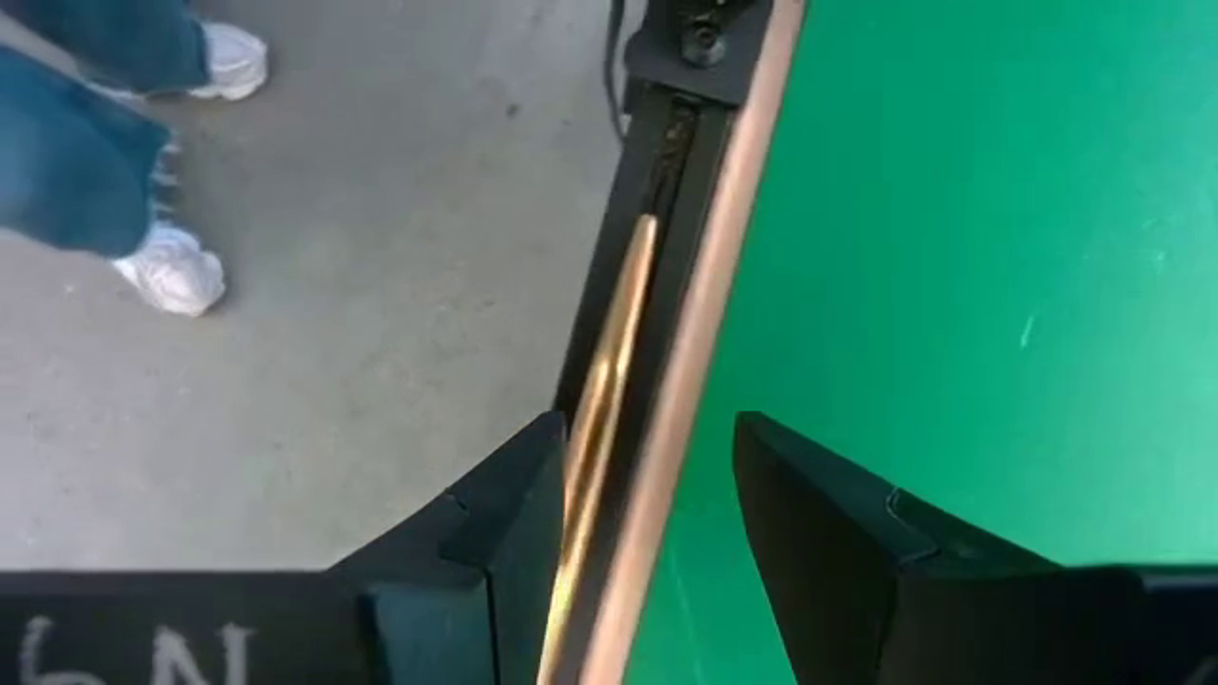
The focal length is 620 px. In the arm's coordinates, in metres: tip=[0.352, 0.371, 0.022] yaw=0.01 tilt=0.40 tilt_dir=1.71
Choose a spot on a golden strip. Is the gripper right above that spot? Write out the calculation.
Golden strip: at (619, 362)
Spot straight below the gripper: (660, 443)
Gap right in the picture ≈ -0.008 m
Gap up in the picture ≈ 0.015 m
Picture right, in the arm's axes = (cos(yaw), sin(yaw)) = (cos(0.01), sin(0.01)) = (1.000, 0.010)
Picture up, in the arm's axes = (-sin(yaw), cos(yaw)) = (-0.010, 1.000)
Move = gap right * picture right + gap up * picture up = -0.008 * (1.000, 0.010) + 0.015 * (-0.010, 1.000) = (-0.008, 0.015) m
Target = tip + move = (0.352, 0.371) + (-0.008, 0.015) = (0.344, 0.386) m
Distance to move = sqrt((-0.008)^2 + 0.015^2) = 0.017 m
Lined up (within 0.02 m)? 0.017 < 0.02, so yes
